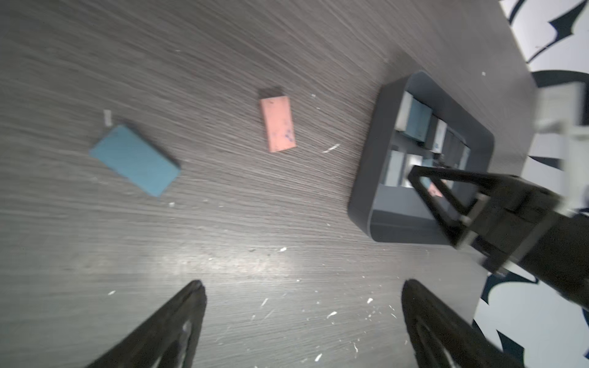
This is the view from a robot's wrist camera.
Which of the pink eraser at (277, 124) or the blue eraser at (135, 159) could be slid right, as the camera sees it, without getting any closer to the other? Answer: the pink eraser
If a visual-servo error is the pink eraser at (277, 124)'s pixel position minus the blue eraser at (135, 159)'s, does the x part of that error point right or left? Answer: right
